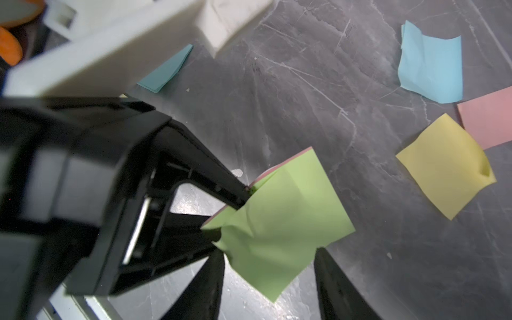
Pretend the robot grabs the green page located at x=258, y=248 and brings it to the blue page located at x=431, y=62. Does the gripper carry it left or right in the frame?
Right.
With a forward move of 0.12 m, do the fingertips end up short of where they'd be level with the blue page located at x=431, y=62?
Yes.
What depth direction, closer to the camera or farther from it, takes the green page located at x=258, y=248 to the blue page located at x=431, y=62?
Farther.
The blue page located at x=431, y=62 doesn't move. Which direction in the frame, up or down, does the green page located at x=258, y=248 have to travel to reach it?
Up.
